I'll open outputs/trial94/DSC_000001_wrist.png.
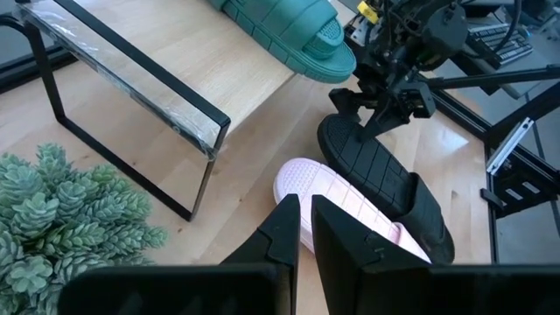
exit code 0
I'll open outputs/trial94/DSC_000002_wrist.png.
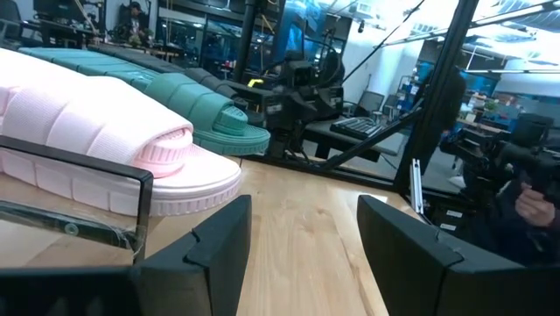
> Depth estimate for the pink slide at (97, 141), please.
15.2 cm
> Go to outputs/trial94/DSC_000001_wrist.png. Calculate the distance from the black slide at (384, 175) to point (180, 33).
31.8 cm
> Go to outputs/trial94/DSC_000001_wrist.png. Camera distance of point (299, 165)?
38.0 cm
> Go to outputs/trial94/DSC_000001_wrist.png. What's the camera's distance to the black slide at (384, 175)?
41.0 cm
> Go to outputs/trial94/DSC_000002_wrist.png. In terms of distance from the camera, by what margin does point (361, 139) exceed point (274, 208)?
46.9 cm
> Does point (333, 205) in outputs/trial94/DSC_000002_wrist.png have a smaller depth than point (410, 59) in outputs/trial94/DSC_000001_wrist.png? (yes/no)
no
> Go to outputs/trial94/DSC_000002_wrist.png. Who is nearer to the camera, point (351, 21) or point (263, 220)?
point (263, 220)
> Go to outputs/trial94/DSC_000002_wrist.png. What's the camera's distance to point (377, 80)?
431.7 cm
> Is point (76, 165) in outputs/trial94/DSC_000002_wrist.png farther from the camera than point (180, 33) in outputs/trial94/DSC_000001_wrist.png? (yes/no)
no
